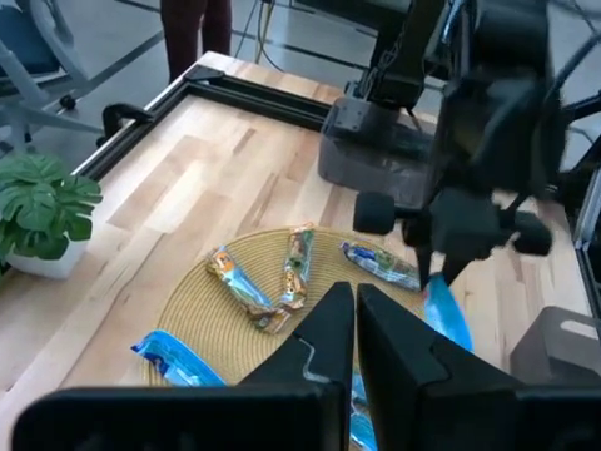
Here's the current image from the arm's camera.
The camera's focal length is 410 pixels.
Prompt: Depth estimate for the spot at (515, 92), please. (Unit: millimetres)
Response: 267mm from the camera.

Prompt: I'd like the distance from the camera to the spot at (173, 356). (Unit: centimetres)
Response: Around 40cm.

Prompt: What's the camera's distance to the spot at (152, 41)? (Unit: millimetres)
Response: It's 2435mm away.

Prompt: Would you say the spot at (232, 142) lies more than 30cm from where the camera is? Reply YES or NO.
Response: YES

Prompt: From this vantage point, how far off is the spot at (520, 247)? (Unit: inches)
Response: I'd estimate 14in.

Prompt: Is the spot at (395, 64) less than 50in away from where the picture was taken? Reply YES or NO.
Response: YES

